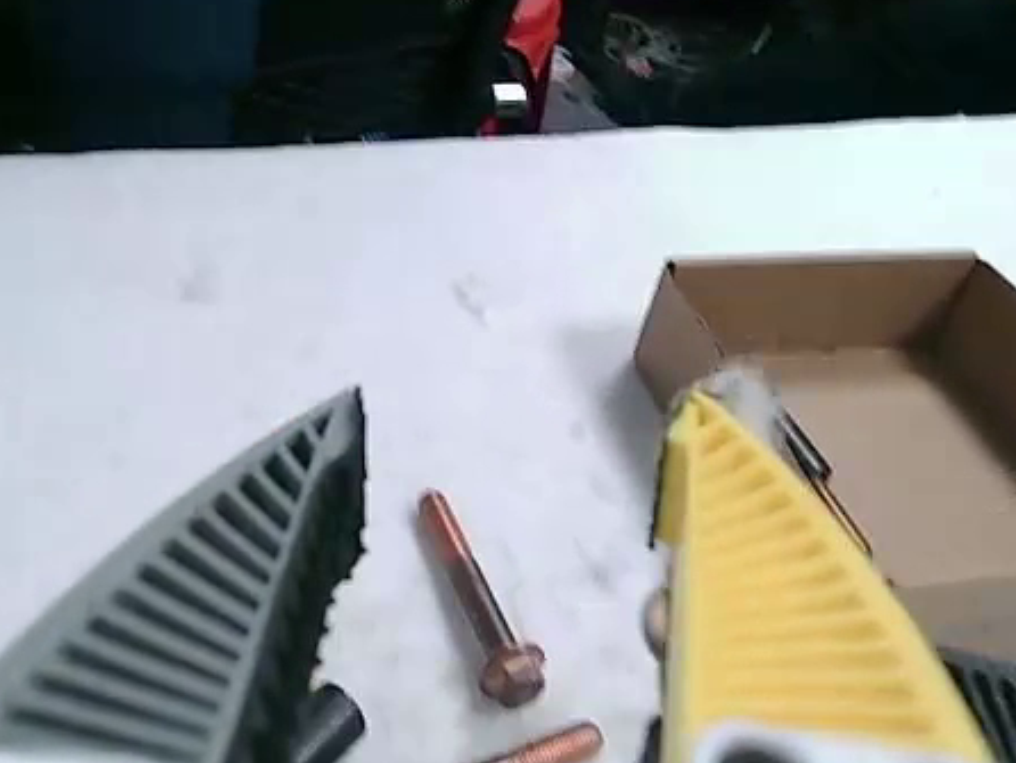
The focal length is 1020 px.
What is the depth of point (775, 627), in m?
0.091
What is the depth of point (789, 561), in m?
0.101
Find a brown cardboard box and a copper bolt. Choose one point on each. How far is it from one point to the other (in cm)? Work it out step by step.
Brown cardboard box: at (998, 474), depth ≈ 39.4 cm
Copper bolt: at (513, 679), depth ≈ 27.8 cm
Offset across the image ≈ 19.6 cm
Depth offset = 39.4 - 27.8 = 11.6 cm
Straight-line distance = √(offset across the image² + depth offset²) = √(19.6² + 11.6²) = 22.8 cm
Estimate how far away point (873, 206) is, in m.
0.552
